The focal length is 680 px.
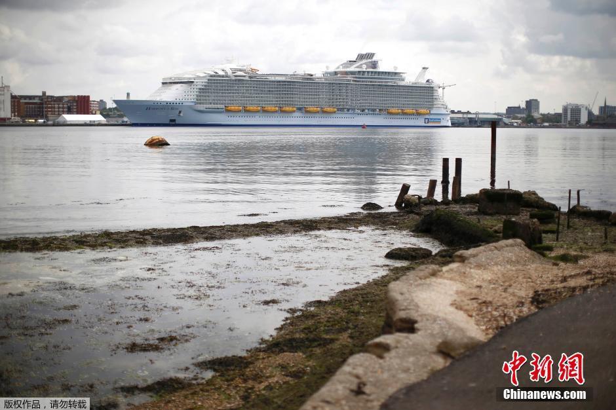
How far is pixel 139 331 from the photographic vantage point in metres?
7.76

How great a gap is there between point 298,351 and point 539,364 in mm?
2479

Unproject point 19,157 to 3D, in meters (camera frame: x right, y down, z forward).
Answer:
(-18.74, -3.09, 44.38)

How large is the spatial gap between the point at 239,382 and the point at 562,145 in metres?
71.6

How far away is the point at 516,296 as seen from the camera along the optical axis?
7.07 m

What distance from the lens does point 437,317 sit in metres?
6.06

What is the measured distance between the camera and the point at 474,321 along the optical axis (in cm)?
625

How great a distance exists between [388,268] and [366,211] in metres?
7.35

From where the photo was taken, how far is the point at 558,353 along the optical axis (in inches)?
218

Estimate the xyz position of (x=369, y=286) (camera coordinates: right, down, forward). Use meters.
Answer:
(0.86, 1.13, 9.48)

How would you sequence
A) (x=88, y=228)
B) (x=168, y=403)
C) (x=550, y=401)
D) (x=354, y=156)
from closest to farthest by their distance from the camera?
(x=550, y=401) < (x=168, y=403) < (x=88, y=228) < (x=354, y=156)

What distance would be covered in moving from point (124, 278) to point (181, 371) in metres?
4.03

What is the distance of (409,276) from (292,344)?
4.72ft

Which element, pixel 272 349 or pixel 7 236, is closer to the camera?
pixel 272 349

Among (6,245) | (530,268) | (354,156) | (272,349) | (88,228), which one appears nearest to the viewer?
(272,349)

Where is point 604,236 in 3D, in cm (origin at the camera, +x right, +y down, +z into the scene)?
(545, 57, 1253)

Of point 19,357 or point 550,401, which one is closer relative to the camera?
point 550,401

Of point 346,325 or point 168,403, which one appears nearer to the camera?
point 168,403

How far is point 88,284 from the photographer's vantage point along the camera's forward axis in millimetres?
9883

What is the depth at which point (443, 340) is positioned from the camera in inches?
221

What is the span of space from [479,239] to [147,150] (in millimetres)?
44244

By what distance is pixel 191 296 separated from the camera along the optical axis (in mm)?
9258

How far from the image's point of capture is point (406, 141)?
74.6 m
